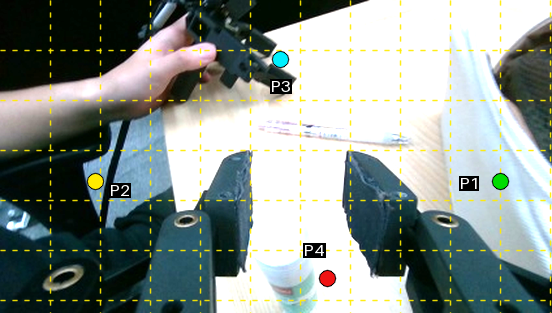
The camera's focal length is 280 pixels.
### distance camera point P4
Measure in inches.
7.5 in

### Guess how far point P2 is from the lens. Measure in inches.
47.0 in

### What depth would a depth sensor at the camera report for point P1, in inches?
4.9 in

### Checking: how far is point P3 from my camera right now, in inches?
15.5 in

